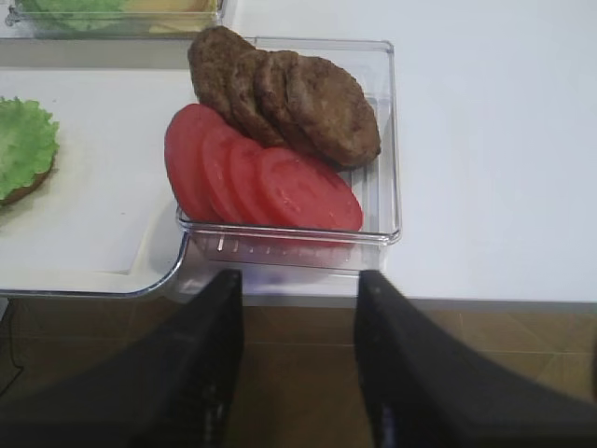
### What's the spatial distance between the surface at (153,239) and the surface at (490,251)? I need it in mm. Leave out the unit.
230

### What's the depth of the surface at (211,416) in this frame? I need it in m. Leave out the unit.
0.088

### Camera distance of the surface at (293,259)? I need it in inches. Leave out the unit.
11.6

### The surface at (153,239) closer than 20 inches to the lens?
Yes

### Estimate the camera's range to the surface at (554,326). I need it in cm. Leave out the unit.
114.8

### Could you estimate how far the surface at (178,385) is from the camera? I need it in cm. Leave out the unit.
6.4

